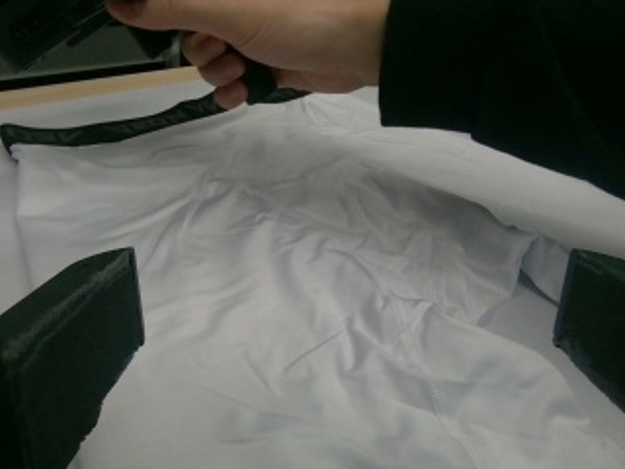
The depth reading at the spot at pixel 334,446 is 166 mm.
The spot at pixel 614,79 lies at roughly 201 mm from the camera.
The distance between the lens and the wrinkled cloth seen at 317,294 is 229 mm.
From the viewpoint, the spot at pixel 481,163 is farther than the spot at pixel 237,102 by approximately 127 mm.
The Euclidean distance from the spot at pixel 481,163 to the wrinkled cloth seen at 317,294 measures 249 mm.
